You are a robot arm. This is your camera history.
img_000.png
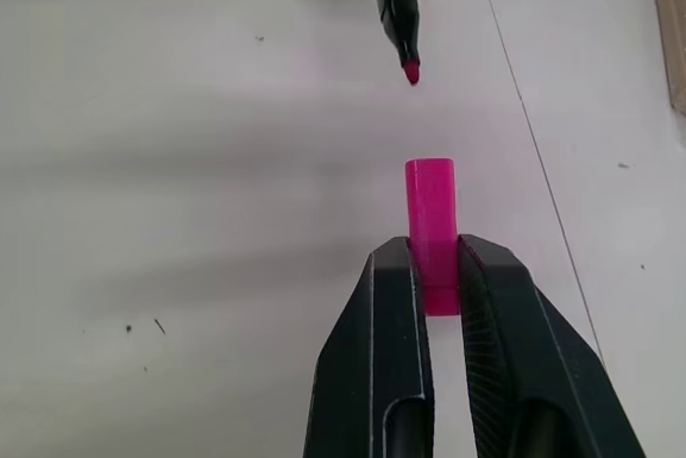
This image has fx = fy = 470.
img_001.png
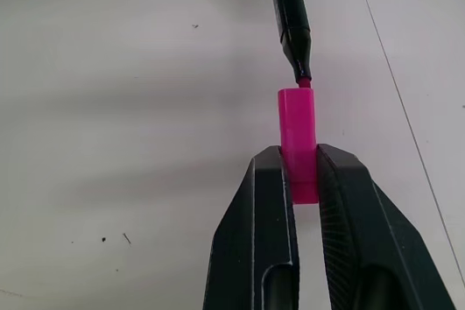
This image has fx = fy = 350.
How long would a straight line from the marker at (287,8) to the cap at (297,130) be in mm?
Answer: approx. 62 millimetres
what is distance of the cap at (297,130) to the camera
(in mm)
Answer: approx. 98 millimetres
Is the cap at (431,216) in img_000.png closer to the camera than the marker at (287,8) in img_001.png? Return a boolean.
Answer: true
